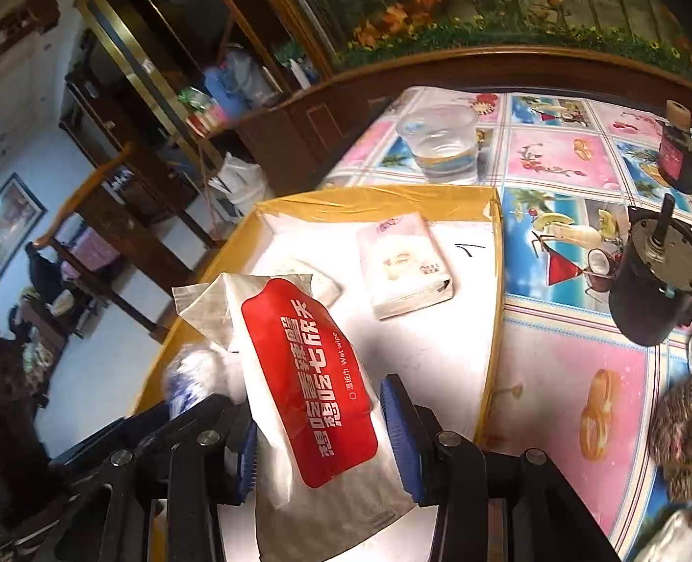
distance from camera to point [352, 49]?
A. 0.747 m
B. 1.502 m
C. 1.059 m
C
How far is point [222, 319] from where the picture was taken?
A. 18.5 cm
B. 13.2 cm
B
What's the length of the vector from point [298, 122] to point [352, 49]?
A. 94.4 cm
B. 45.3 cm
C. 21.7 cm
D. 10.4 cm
B
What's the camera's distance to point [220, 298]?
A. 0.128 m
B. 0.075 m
A
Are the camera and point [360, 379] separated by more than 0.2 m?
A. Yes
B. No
B
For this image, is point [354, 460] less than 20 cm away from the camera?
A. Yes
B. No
A
